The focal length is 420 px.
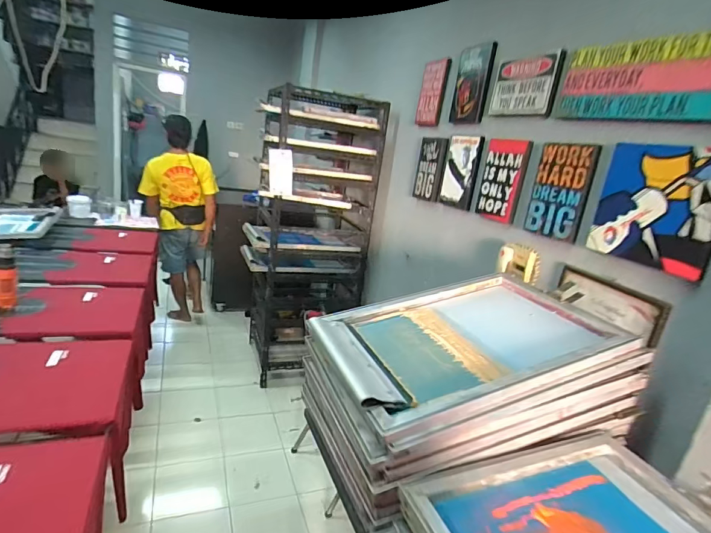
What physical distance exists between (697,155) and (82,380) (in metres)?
1.74

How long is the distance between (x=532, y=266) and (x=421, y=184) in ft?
3.07

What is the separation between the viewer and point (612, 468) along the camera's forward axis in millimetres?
885

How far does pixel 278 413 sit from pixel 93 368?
5.217 feet

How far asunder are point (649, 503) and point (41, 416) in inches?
54.79

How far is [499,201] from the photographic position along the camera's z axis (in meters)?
1.71

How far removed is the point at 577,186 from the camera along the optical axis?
135.8 cm

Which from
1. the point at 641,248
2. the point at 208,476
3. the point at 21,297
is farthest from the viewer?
the point at 208,476

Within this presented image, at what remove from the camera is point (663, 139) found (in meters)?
1.10

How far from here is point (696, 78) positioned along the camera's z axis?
1.01 metres

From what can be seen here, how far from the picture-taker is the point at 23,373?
1194 mm

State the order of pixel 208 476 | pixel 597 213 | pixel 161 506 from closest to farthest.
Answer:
pixel 597 213 → pixel 161 506 → pixel 208 476

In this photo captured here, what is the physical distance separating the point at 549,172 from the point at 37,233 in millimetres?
2541

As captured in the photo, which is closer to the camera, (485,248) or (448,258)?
(485,248)

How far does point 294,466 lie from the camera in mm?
2273

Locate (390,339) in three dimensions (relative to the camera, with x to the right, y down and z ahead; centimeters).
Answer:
(9.0, 18.8, 107.9)

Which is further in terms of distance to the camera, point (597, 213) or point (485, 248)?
point (485, 248)

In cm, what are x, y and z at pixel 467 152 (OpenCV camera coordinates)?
(51.5, -52.6, 193.5)

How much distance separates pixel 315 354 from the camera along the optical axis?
42.86 inches

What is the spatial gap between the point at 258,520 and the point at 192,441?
0.66 metres

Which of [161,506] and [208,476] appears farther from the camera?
[208,476]

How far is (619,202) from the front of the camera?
1201 mm

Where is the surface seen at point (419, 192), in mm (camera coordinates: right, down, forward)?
(354, -407, 2318)
